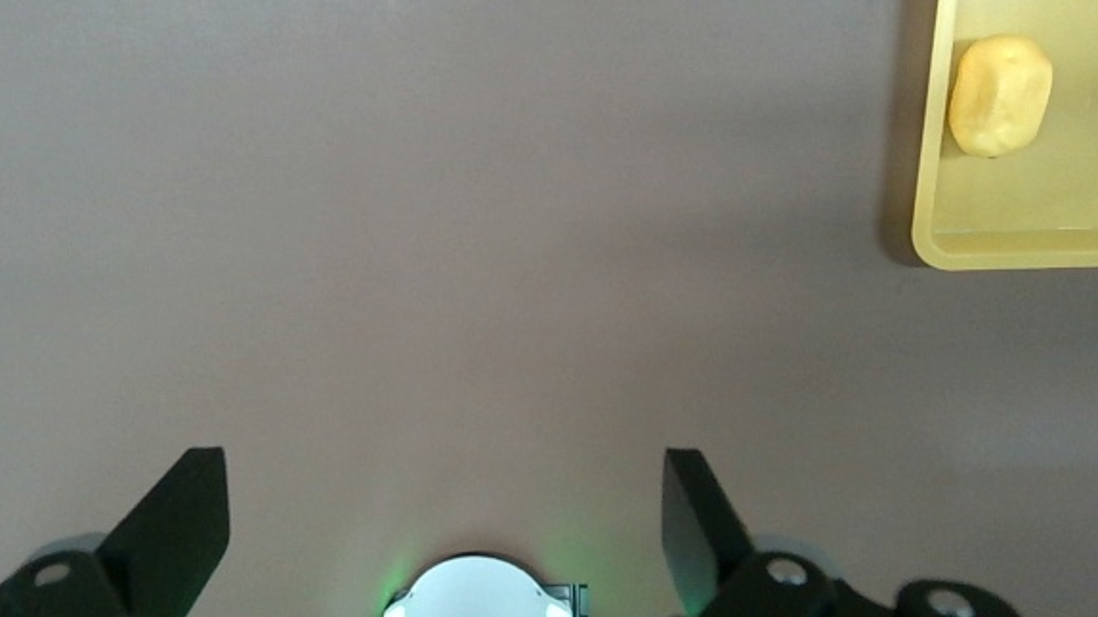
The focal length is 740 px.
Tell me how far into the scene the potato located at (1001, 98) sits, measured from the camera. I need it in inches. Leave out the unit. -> 21.4
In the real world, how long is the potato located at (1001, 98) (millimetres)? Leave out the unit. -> 92
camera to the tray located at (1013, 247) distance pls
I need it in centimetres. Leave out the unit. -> 59.9
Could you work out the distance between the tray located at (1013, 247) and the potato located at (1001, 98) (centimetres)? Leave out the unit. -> 13.4
